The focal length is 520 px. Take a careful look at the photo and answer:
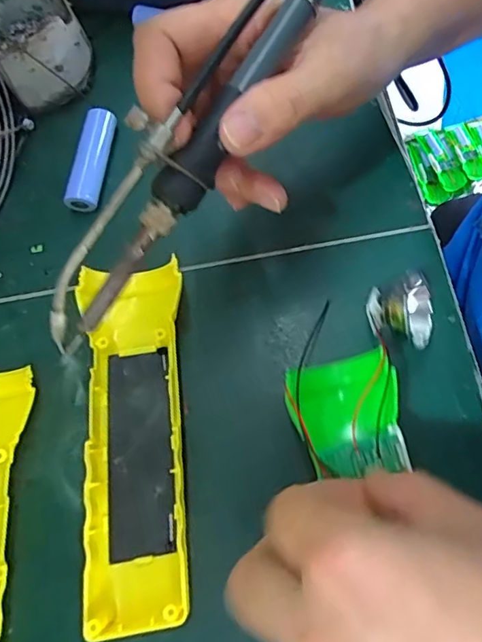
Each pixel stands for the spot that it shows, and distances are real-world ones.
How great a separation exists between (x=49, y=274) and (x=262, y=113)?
182 millimetres

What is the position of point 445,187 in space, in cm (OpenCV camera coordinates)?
(40.9, -26.8, 95.1)

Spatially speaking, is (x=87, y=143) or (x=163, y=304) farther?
(x=87, y=143)

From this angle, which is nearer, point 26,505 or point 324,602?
point 324,602

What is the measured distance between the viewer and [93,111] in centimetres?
32.1

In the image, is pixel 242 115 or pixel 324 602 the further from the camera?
pixel 242 115

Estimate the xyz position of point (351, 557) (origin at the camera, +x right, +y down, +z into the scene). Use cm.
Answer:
(3.3, 6.5, 16.0)

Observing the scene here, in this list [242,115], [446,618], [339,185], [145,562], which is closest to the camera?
[446,618]

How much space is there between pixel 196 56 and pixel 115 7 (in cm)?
21.3

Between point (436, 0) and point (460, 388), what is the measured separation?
205mm

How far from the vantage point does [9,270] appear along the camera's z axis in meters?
0.319

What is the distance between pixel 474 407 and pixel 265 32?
20.7 cm

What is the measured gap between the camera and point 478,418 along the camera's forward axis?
0.858 ft

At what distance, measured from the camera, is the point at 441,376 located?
0.270 meters

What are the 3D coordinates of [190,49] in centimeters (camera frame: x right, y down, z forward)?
(-2.0, -10.8, 19.3)

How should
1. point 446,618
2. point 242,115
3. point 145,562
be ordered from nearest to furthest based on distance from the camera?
point 446,618 → point 242,115 → point 145,562

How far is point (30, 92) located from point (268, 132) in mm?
214

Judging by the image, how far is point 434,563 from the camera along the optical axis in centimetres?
15.2

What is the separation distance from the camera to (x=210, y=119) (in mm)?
194

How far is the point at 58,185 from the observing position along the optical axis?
33.1 cm

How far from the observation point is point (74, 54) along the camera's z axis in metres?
0.326

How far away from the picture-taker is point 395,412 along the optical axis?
243mm
